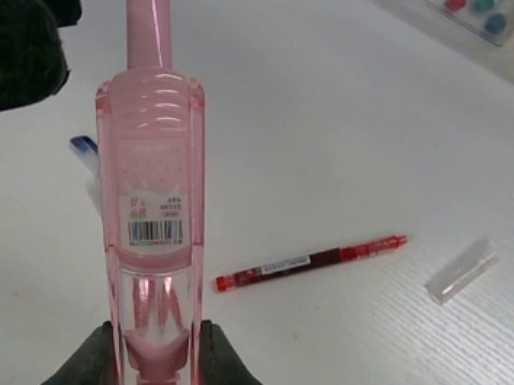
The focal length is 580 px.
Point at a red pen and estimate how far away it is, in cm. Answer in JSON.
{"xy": [337, 256], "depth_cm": 34.1}
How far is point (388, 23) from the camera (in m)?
0.379
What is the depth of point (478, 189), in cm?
34.0
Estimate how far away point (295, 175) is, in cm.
36.3
